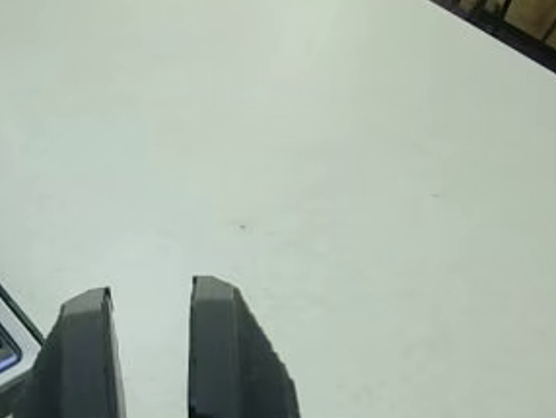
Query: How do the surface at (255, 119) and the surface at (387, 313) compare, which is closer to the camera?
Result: The surface at (387, 313)
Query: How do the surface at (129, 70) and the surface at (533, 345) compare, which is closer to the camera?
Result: The surface at (533, 345)
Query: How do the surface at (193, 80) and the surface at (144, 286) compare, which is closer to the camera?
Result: The surface at (144, 286)
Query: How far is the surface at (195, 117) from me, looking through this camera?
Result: About 400mm
